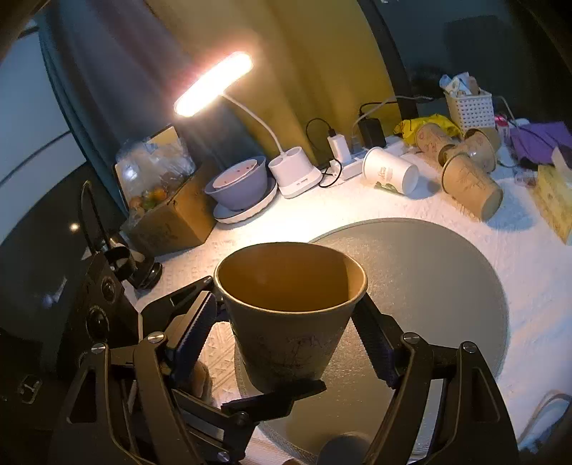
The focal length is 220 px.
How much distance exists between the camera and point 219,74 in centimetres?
27.6

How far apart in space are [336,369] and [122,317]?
0.619 feet

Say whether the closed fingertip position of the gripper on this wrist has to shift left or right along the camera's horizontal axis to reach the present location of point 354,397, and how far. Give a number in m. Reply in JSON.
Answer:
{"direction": "right", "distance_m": 0.062}

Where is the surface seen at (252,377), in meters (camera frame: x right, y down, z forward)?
(-0.018, 0.082, 0.106)

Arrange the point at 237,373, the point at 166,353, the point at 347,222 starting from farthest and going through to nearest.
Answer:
the point at 347,222 → the point at 237,373 → the point at 166,353

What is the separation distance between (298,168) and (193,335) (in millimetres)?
462

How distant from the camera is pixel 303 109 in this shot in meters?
0.442

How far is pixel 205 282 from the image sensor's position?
16.3 cm

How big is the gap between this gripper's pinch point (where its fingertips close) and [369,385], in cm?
12.5

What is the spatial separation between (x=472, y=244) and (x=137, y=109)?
0.789 m

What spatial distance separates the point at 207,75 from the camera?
270 millimetres

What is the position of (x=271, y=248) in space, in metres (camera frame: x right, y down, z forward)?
(-0.007, 0.008, 0.121)

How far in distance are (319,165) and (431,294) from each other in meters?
0.414

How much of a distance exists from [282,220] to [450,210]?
0.996ft

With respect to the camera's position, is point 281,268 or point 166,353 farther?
point 281,268

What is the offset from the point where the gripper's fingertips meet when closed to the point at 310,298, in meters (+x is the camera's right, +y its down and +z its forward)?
(0.014, 0.001, -0.005)

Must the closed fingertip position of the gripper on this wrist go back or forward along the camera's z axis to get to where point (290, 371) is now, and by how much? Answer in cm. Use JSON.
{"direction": "back", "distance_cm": 3.9}

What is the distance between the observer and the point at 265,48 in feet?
1.087

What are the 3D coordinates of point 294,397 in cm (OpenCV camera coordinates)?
(0.6, 8.7, 9.4)

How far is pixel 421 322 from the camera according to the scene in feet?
0.560

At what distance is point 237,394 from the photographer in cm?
19.6

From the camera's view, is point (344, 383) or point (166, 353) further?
point (344, 383)

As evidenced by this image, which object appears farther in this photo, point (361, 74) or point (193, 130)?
point (193, 130)

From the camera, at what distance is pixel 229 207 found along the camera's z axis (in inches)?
20.17

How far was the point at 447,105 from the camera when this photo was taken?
346mm

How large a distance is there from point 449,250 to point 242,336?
247 mm

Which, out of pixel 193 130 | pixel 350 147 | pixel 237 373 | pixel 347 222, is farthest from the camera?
pixel 193 130
